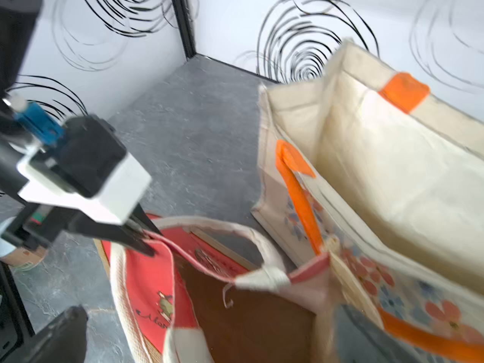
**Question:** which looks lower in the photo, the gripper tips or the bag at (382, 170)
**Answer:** In the photo, the gripper tips appear lower than the bag at (382, 170).

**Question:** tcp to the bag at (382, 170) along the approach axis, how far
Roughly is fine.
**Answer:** Still 21 centimeters.

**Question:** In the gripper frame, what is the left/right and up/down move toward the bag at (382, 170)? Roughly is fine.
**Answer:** It's 20 centimeters right and 5 centimeters down in the gripper's frame.

